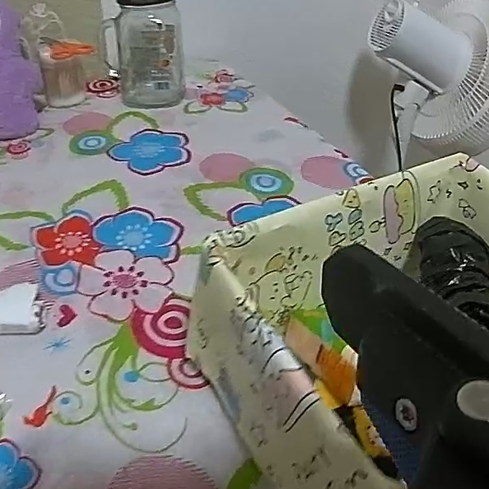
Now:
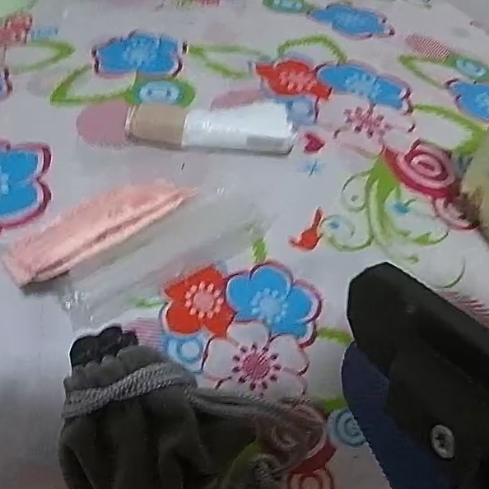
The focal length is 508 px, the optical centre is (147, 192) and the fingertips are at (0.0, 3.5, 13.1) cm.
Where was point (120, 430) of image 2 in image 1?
out of view
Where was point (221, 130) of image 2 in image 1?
out of view
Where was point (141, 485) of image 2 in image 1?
out of view
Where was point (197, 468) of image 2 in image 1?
out of view
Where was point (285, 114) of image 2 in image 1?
[35, 295]
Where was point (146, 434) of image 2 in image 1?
out of view
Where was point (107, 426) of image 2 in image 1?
out of view
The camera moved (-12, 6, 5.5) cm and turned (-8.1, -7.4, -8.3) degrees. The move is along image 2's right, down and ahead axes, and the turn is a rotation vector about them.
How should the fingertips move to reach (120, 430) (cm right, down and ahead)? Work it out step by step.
In image 1: out of view, so can't triangulate
Depth ≈ 13.8 cm
Right of the camera ≈ -0.8 cm
Down from the camera ≈ 7.0 cm
From the fingertips = (right, down, depth) - fingertips = (-0.8, 7.0, 13.8) - (0.0, 3.5, 13.1) = (-0.8, 3.5, 0.7) cm
Between the fingers? no
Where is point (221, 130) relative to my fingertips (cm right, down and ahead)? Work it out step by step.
In image 1: out of view, so can't triangulate
Depth ≈ 28.6 cm
Right of the camera = (x - centre x) * depth / focal length = (221 - 147) * 28.6 / 508 = 4.2 cm
Down from the camera = (y - centre y) * depth / focal length = (130 - 192) * 28.6 / 508 = -3.5 cm
From the fingertips = (right, down, depth) - fingertips = (4.2, -3.5, 28.6) - (0.0, 3.5, 13.1) = (4.2, -7.0, 15.5) cm
Between the fingers? no
